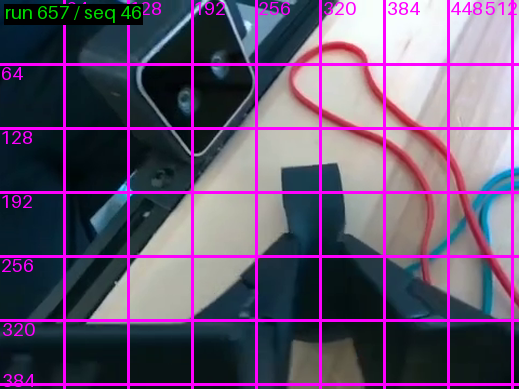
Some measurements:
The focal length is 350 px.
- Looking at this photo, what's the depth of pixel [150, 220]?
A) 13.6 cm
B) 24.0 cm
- A
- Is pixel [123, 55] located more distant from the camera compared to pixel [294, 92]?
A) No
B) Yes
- A
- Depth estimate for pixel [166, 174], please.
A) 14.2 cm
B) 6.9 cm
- A
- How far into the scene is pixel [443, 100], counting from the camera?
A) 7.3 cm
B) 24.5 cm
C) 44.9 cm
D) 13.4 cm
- D
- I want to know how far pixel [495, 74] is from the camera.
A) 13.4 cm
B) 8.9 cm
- A
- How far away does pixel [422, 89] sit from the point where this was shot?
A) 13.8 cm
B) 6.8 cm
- A
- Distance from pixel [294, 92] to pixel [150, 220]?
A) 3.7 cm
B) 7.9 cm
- B
